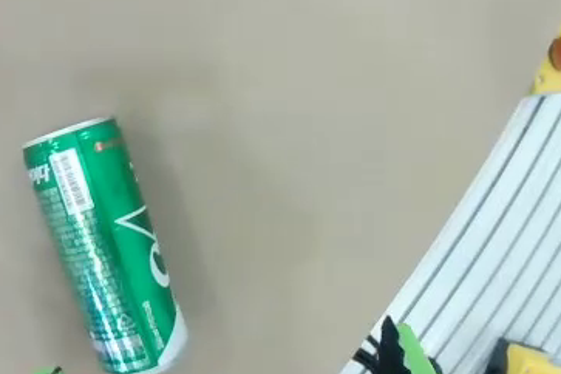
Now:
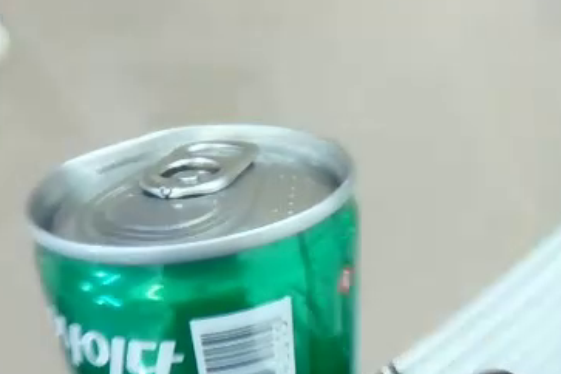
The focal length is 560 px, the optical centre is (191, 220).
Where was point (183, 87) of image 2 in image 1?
[14, 142]
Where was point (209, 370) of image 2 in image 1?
moved
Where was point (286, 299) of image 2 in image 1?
moved
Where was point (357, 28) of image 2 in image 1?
[183, 5]
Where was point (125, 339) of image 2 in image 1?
moved
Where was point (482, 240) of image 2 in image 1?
[415, 185]
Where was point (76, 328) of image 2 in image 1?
on the gripper
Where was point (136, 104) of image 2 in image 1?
out of view
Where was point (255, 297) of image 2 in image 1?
moved
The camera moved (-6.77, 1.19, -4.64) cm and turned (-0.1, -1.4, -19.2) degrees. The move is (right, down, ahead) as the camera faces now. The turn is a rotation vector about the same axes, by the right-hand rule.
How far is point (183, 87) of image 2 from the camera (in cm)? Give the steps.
Same point in image 1: (14, 142)
Lens distortion: too large to triangulate
Depth by eye ≈ 35.4 cm
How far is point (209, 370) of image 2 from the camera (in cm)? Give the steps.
Same point in image 1: it moved, so can't triangulate
Depth by eye ≈ 8.8 cm
